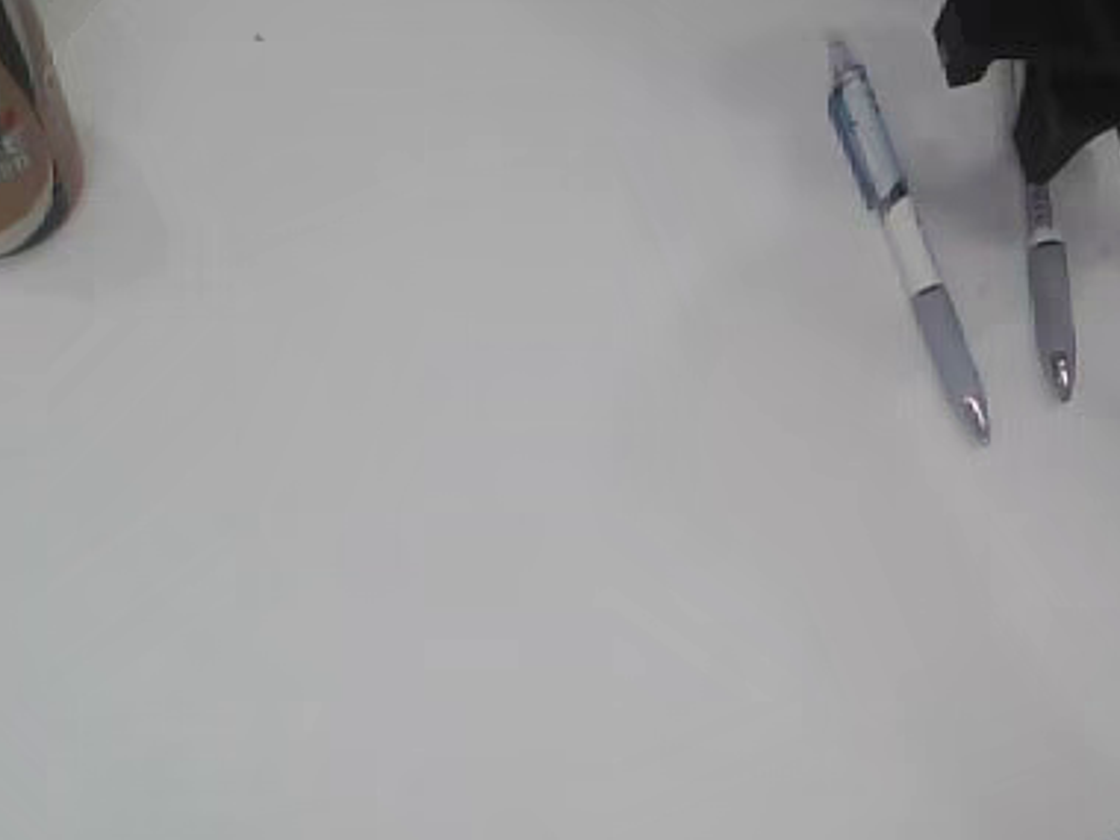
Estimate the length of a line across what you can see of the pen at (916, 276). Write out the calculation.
Real size ~ 14.8 cm
Edge pixels: (828, 41), (978, 441)
Apparent size = sqrt((978 - 828)**2 + (441 - 41)**2) = 427 px
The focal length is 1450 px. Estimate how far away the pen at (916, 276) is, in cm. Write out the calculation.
Depth = focal length * real size / apparent size = 1450 * 14.8 / 427 = 50.3 cm
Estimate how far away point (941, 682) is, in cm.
45.2
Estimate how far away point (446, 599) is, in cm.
42.8
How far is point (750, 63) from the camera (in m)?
0.490
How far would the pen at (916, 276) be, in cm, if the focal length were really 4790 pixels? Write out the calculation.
Depth = focal length * real size / apparent size = 4790 * 14.8 / 427 = 166.0 cm
